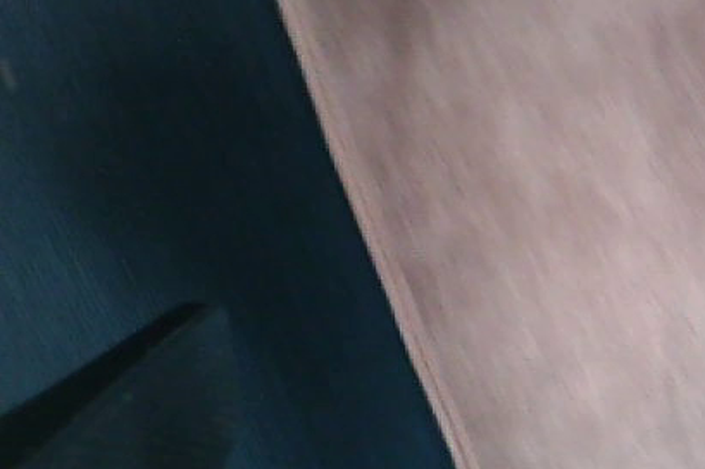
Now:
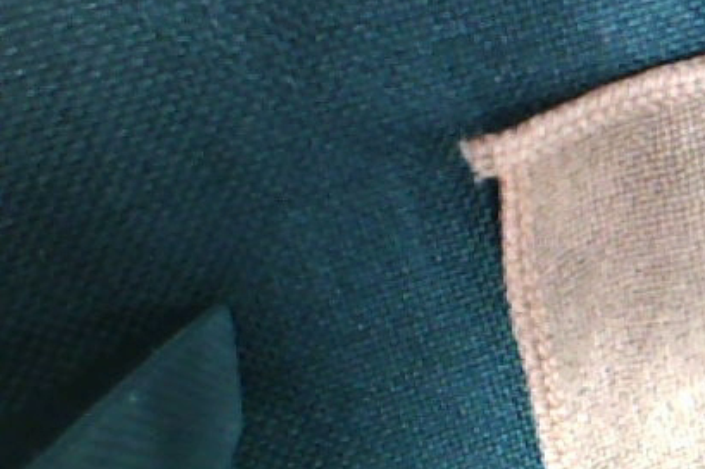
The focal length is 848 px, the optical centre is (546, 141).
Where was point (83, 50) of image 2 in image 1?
out of view
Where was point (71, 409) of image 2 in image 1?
on the gripper
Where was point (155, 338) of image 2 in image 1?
on the gripper
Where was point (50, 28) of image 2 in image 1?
out of view
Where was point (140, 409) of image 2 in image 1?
on the gripper
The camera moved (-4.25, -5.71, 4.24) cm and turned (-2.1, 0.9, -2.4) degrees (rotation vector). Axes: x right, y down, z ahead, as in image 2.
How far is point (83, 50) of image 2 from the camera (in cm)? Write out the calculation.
In image 1: out of view, so can't triangulate
Depth by eye ≈ 9.8 cm
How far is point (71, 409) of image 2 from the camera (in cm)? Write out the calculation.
In image 1: it moves with the camera, so can't triangulate
Depth by eye ≈ 8.7 cm
